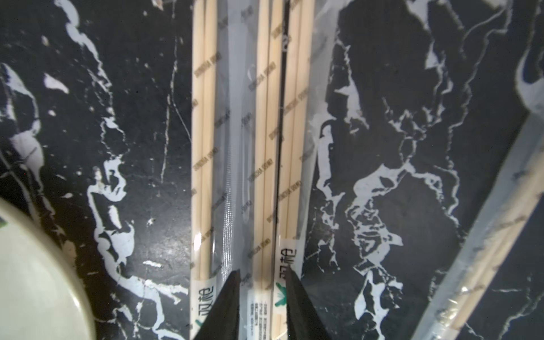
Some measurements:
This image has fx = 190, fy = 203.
Which vertical rule-of-thirds line is the round cream printed plate near (44,301) nearer to: right or left?
A) right B) left
Answer: B)
Of the two upright gridlines in a rule-of-thirds overlay, which one, left or right, is more distant from the round cream printed plate near (44,301)?
A) right B) left
Answer: A)
